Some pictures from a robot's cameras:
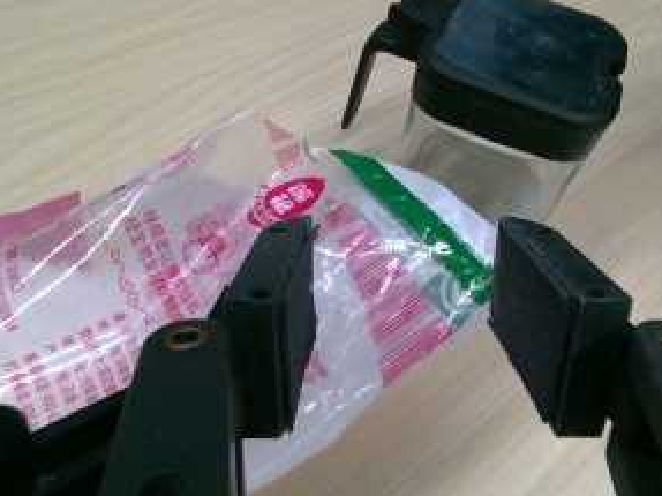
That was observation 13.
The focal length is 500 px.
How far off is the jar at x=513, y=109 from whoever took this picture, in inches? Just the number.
6.5
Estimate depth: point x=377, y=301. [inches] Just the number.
6.0
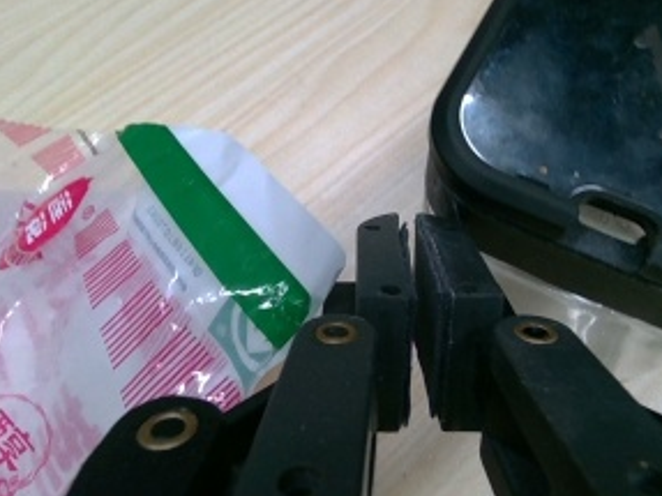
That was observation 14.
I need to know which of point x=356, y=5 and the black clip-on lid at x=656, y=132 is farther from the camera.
point x=356, y=5
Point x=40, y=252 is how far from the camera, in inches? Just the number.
4.9
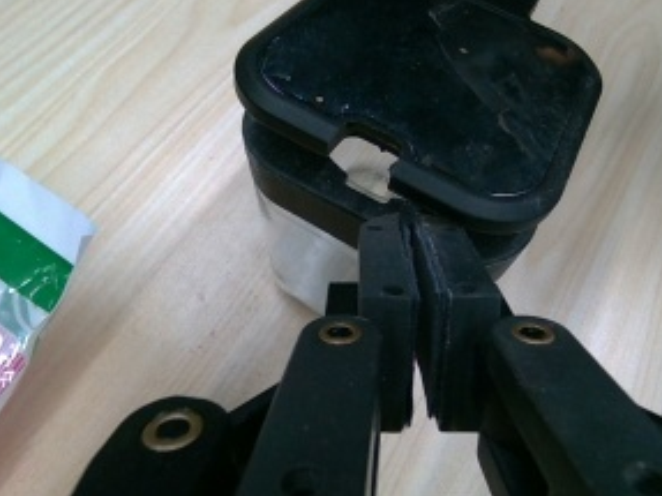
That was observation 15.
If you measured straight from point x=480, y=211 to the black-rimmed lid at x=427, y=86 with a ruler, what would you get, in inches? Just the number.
1.5
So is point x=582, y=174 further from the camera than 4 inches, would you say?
yes
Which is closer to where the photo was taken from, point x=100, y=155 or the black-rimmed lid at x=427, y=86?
black-rimmed lid at x=427, y=86
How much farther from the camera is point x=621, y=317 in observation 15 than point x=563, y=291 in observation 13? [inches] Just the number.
4.3
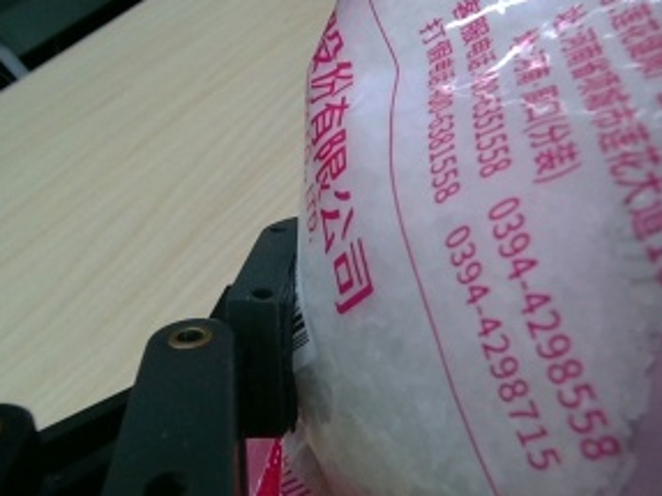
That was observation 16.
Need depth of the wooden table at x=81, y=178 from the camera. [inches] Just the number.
12.2
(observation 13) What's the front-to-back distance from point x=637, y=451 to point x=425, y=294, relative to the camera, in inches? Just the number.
3.3
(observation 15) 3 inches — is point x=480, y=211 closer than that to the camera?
no
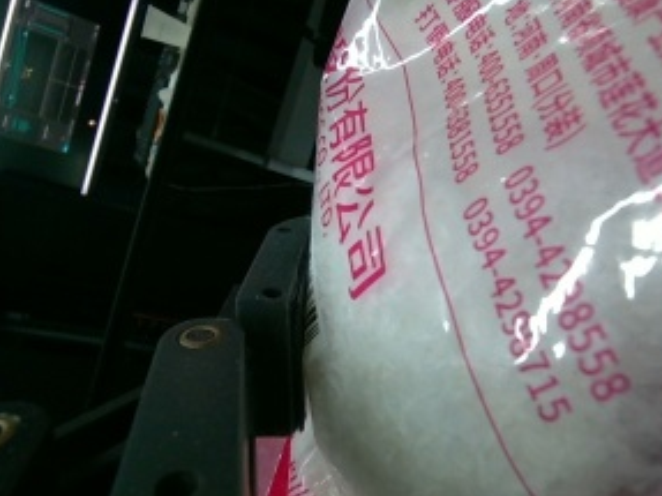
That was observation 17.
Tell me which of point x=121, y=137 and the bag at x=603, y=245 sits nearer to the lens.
bag at x=603, y=245
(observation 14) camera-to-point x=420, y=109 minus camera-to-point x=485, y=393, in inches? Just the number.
4.9
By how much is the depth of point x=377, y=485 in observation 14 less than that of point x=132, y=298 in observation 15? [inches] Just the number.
1.8
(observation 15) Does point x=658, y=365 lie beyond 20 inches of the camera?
no
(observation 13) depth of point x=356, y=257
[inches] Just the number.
6.3
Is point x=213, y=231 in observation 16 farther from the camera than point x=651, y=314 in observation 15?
yes
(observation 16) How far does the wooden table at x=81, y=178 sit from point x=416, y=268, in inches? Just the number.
11.7
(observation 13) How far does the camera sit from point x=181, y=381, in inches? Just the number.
2.5
